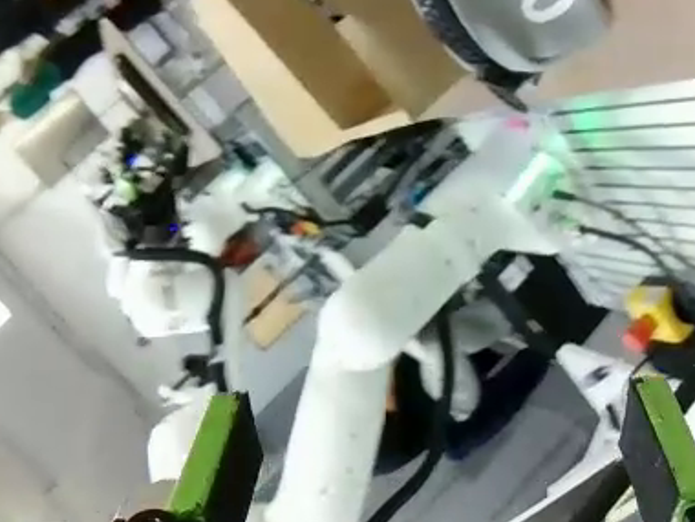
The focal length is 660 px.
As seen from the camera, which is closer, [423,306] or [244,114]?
[423,306]

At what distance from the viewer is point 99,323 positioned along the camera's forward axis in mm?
5562

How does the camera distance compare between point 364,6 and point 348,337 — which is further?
point 348,337

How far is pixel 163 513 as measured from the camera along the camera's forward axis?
0.11 meters

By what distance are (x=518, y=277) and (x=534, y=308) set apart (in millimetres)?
131

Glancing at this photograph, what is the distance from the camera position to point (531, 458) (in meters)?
3.64

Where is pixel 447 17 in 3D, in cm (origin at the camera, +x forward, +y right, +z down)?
(37.0, 5.7, -14.3)

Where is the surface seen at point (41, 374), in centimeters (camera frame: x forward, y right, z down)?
(415.2, -207.9, 77.4)

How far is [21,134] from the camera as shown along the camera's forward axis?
17.891 feet

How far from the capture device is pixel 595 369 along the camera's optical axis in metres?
1.01

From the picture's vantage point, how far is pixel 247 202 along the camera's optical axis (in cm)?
237.2

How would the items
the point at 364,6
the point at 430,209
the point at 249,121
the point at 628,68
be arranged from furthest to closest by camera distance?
the point at 249,121
the point at 430,209
the point at 364,6
the point at 628,68

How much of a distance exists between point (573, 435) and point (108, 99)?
15.577 ft

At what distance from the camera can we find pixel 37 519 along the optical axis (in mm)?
2728

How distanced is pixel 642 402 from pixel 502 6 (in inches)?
12.34

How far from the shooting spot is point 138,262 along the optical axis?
93.8 centimetres

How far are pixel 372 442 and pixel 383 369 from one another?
0.09 m

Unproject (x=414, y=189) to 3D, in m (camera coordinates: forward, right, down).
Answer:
(2.624, 0.263, -0.283)

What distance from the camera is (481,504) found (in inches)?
143.82

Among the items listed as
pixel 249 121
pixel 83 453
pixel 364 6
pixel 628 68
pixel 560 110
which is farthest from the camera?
pixel 83 453

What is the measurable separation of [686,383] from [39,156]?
5.91 metres

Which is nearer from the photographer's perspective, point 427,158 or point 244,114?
point 244,114

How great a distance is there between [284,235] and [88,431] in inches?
86.22
